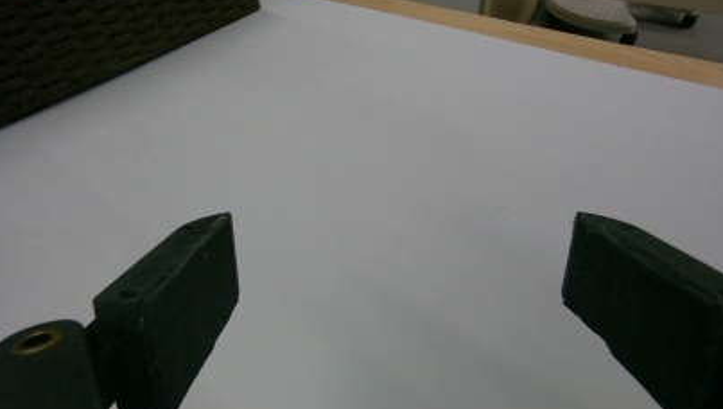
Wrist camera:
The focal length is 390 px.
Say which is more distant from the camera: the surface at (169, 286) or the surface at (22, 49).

The surface at (22, 49).

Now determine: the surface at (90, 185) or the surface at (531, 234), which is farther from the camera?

The surface at (90, 185).

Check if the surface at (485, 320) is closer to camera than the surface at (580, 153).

Yep.

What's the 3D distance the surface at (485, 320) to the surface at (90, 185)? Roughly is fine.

290 millimetres.

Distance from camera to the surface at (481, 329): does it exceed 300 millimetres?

Nope.

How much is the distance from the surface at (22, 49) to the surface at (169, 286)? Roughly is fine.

402 millimetres.

